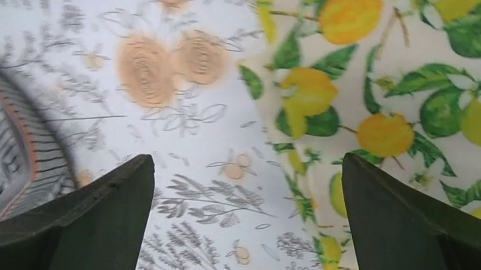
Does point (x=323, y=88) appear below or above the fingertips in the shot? Above
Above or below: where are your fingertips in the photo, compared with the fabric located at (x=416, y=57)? Below
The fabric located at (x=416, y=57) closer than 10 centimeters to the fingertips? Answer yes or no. Yes
